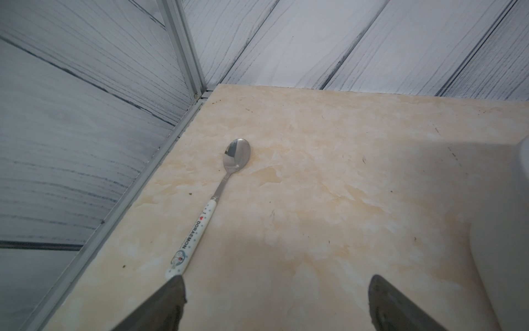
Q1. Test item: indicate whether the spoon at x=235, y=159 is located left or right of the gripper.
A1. left

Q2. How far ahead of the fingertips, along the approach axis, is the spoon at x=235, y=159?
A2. ~16.1 cm

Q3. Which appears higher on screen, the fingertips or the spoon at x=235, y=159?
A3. the spoon at x=235, y=159

